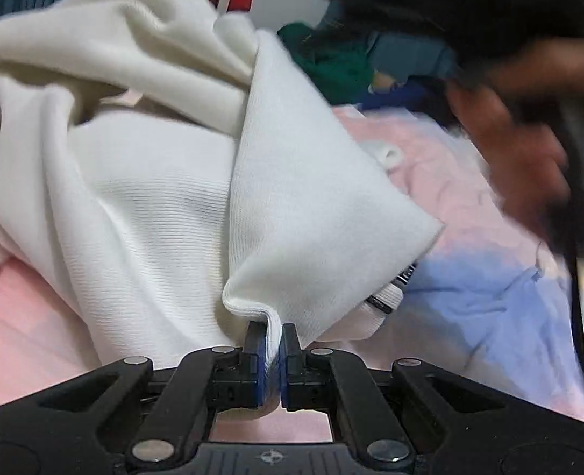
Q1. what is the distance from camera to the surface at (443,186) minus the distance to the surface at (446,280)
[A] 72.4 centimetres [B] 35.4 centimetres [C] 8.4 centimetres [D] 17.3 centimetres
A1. D

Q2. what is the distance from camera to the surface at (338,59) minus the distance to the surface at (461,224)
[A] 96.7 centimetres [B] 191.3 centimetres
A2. A

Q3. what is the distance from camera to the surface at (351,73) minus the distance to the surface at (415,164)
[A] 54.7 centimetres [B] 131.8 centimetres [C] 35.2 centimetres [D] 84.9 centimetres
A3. D

